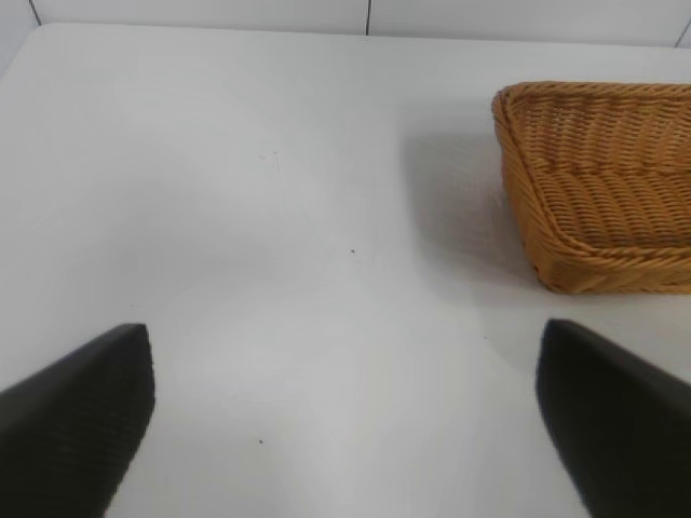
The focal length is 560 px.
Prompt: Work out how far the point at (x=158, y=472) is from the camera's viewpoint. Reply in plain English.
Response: From the viewpoint of this photo, the point at (x=158, y=472) is 13.1 inches away.

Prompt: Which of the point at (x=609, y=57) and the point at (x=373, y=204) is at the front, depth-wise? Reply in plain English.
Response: Comparing the point at (x=609, y=57) and the point at (x=373, y=204), the smaller distance from the camera belongs to the point at (x=373, y=204).

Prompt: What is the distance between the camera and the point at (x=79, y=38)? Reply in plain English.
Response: The point at (x=79, y=38) lies at roughly 24.5 inches from the camera.

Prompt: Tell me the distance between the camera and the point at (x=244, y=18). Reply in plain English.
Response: The camera is separated from the point at (x=244, y=18) by 26.0 inches.

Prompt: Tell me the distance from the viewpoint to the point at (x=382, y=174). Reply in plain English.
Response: From where the picture was taken, the point at (x=382, y=174) is about 20.5 inches away.

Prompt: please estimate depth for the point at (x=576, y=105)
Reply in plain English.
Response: The point at (x=576, y=105) is at a depth of 19.8 inches.

